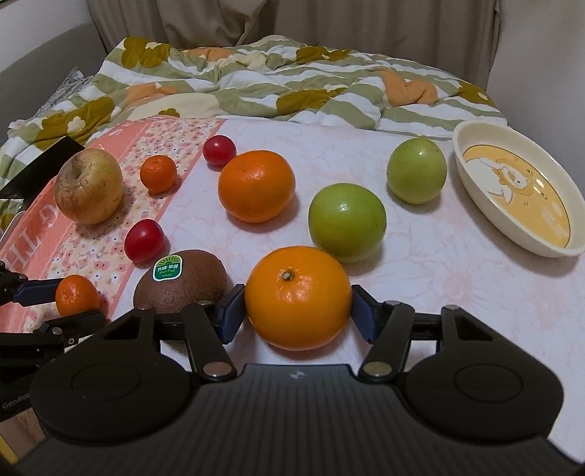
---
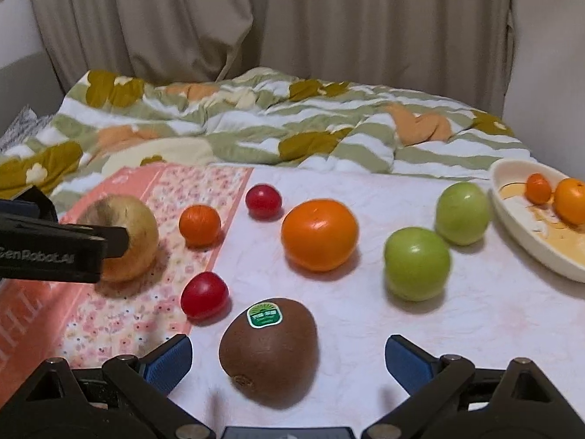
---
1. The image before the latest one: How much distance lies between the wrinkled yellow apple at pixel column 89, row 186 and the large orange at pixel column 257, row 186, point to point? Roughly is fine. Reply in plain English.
It's about 15 cm.
